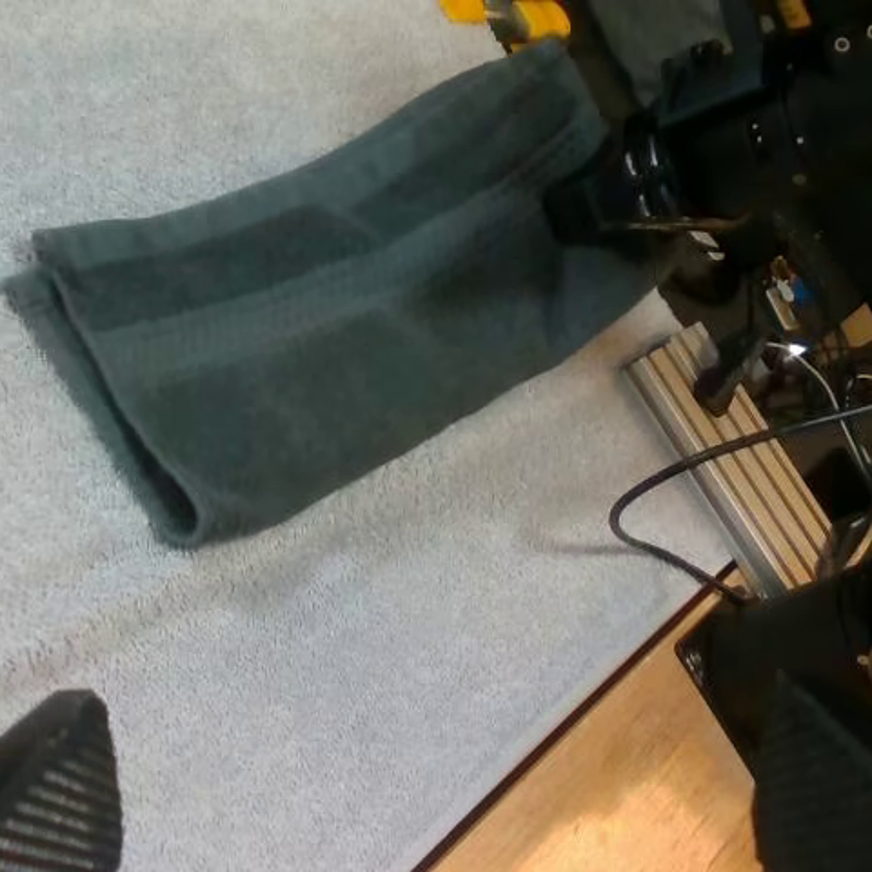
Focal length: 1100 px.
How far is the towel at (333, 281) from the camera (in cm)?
53.7
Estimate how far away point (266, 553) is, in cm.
45.2
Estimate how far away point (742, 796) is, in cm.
55.2
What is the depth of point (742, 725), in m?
0.555
